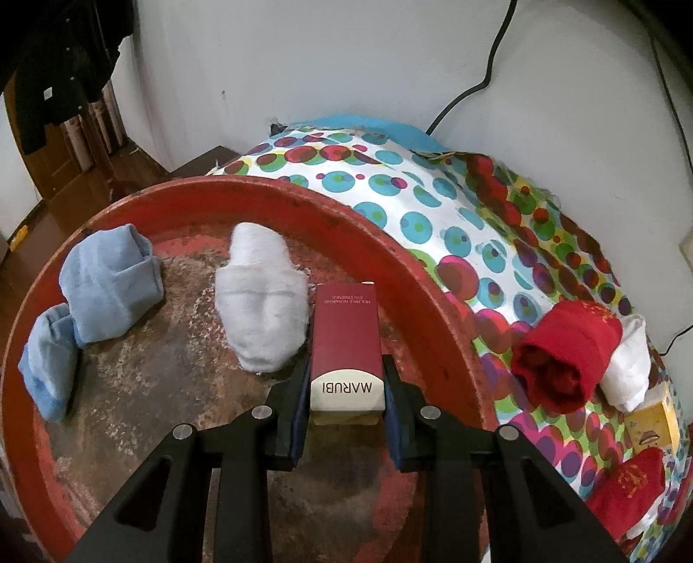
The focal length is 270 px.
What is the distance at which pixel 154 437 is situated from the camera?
0.101 m

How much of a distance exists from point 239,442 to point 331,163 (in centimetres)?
19.4

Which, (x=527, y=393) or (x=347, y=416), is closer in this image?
(x=347, y=416)

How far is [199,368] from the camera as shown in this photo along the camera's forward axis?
12.6 centimetres

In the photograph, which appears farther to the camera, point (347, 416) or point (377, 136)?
point (377, 136)

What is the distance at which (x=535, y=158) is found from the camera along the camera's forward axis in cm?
17.8

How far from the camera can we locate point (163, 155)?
93.7 cm

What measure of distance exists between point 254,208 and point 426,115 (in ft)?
0.657

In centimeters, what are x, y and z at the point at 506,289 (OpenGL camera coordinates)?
(11.9, 0.3, -17.3)

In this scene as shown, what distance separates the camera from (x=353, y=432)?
118mm

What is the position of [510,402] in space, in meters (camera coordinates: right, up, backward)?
(0.100, -0.066, -0.130)

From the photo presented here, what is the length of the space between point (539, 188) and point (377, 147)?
163 millimetres

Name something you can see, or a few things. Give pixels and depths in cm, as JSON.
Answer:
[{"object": "maroon box", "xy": [348, 342], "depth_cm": 10.9}, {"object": "red tray", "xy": [433, 312], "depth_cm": 11.8}, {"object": "white sock roll", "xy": [262, 303], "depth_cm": 11.2}]

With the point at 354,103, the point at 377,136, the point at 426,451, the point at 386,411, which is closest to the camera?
the point at 426,451

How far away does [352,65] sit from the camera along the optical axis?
0.732 ft

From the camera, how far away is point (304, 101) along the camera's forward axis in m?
0.301

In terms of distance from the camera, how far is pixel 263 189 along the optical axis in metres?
0.152

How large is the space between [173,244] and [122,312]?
7.0 cm
